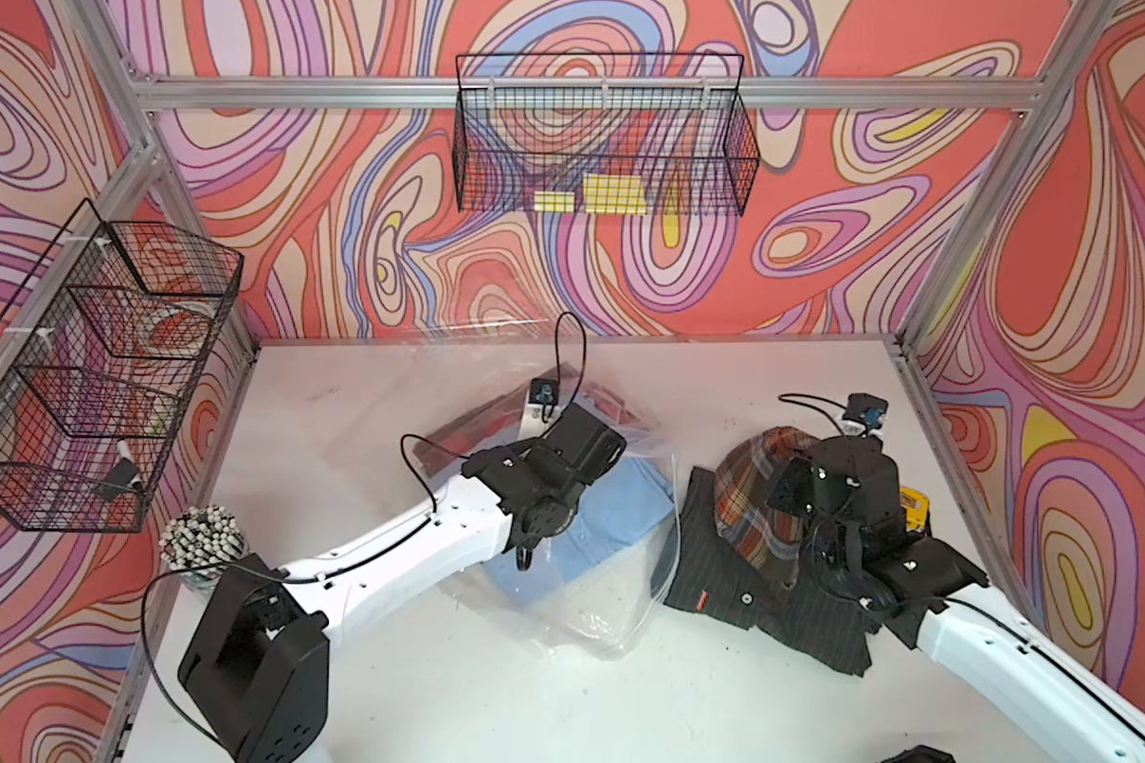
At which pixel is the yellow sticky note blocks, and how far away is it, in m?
(603, 196), 0.847 m
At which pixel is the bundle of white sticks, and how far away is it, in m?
(197, 537), 0.774 m
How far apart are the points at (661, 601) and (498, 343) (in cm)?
56.1
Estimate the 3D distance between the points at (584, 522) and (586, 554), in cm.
4.3
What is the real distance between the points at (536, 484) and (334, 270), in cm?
72.6
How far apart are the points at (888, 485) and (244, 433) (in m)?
0.953
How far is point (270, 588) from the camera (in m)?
0.466
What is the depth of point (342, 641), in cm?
46.4
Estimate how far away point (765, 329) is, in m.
1.270
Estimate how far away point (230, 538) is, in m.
0.781
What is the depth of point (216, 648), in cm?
45.7
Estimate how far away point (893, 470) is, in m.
0.586
